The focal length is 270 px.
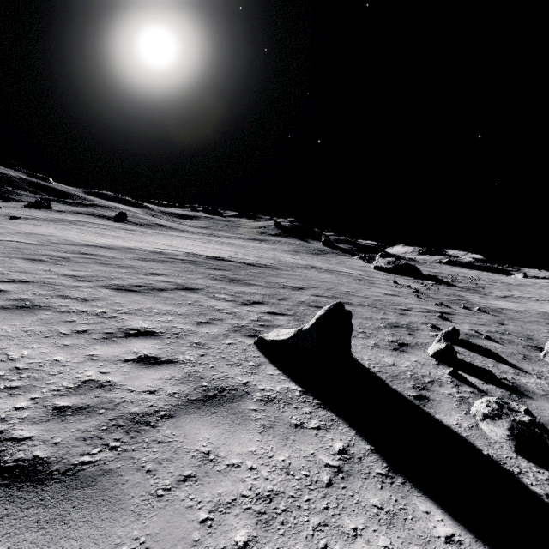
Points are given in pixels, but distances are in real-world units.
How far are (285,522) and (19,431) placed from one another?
7.28ft

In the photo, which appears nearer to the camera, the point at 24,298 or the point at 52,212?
the point at 24,298

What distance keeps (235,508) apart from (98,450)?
1.18 m

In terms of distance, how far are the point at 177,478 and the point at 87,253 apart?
1242 cm

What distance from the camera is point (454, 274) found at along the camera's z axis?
49.8 meters

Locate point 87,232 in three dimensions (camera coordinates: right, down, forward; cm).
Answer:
(-1383, -315, 2034)

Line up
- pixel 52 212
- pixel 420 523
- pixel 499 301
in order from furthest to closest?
pixel 52 212 > pixel 499 301 > pixel 420 523

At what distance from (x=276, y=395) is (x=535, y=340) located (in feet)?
37.4

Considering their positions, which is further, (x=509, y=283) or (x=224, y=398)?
(x=509, y=283)

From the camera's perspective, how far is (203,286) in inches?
366

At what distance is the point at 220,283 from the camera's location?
10414mm

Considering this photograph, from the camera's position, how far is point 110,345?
400 cm

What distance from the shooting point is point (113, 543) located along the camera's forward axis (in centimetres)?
158

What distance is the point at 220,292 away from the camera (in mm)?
8867

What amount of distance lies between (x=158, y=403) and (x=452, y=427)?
3589 mm

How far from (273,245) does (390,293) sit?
38.0m

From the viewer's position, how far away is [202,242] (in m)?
29.4

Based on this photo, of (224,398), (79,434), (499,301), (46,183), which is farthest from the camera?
(46,183)

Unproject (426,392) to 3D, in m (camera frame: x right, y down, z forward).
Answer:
(2.43, 1.88, 4.39)

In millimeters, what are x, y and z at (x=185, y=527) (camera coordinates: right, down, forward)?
(-562, 1605, 1738)

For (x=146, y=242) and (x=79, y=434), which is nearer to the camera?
(x=79, y=434)

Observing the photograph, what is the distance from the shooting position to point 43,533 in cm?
157

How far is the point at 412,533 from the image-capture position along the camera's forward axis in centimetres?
198
